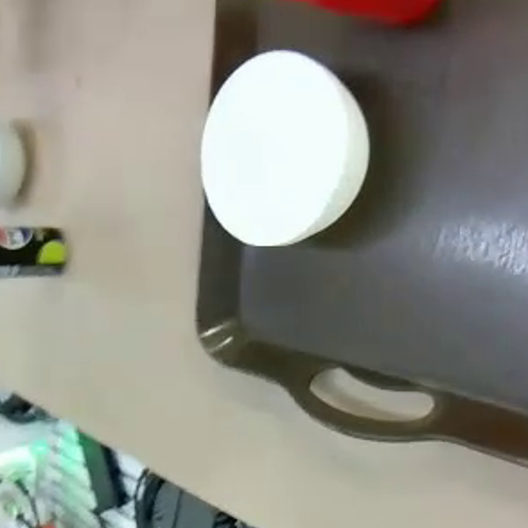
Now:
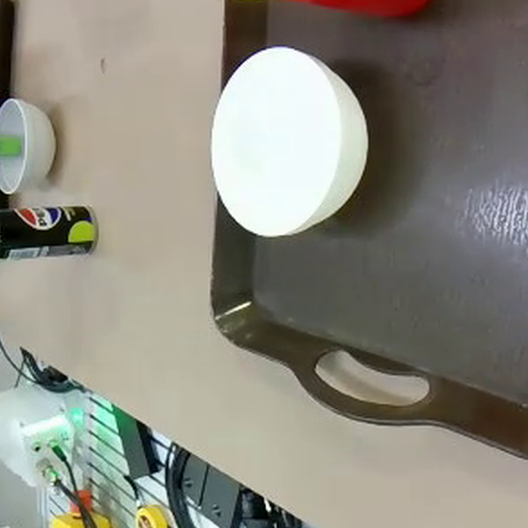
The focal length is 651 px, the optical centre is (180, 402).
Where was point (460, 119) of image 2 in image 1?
[465, 126]
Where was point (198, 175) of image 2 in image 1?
[180, 193]
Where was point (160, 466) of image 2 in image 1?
[129, 498]
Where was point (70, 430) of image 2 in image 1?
[33, 462]
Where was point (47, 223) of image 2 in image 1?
[18, 242]
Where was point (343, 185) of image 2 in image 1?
[345, 193]
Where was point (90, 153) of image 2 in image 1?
[64, 171]
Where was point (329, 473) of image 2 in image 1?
[323, 497]
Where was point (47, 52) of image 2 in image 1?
[20, 70]
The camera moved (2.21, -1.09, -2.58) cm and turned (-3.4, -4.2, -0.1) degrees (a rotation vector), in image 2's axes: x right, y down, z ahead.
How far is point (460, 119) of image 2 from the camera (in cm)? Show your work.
Same point in image 1: (465, 126)
Lens distortion: too large to triangulate
Estimated depth ≈ 31.0 cm
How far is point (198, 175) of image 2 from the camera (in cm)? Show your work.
Same point in image 1: (180, 193)
Lens distortion: too large to triangulate
Estimated depth ≈ 50.9 cm
